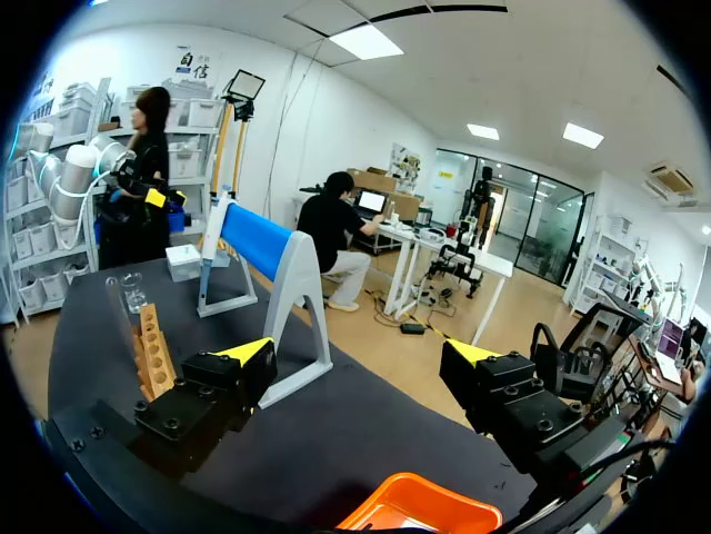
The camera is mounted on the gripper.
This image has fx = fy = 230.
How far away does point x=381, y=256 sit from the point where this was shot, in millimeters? 3550 mm
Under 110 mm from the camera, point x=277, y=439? no
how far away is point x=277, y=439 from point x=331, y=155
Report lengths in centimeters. 334.3 cm
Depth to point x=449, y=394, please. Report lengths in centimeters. 123.9 cm
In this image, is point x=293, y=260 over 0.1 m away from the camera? yes
